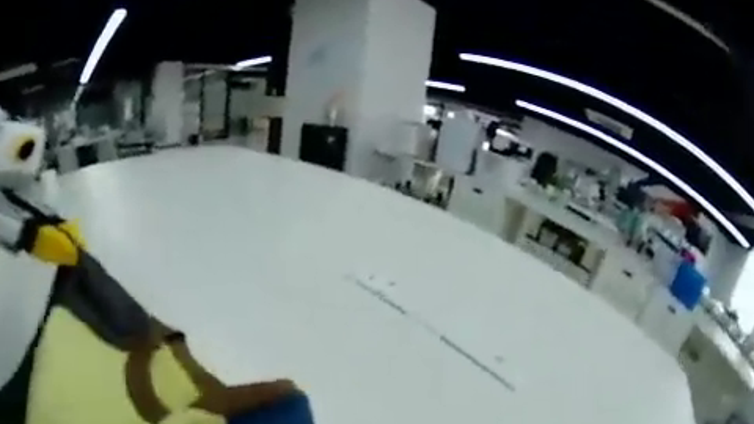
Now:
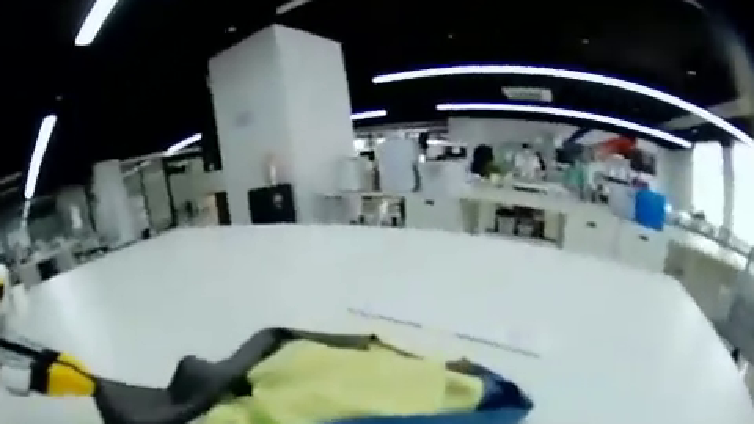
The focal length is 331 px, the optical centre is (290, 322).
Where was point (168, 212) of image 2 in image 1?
[221, 124]
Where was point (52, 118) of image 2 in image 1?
[122, 12]
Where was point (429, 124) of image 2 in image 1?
[503, 115]
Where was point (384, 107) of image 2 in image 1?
[463, 83]
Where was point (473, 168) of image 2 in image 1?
[533, 173]
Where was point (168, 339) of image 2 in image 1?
[177, 258]
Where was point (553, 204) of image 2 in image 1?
[599, 238]
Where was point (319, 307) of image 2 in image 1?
[327, 264]
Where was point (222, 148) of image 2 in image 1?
[289, 77]
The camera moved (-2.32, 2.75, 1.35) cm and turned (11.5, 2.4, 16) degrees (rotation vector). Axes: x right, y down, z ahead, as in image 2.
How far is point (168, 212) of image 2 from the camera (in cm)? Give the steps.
Same point in image 1: (221, 124)
Lens distortion: too large to triangulate
Estimated depth ≈ 556.5 cm
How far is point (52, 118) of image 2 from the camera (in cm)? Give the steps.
Same point in image 1: (122, 12)
Lens distortion: too large to triangulate
Estimated depth ≈ 278.5 cm
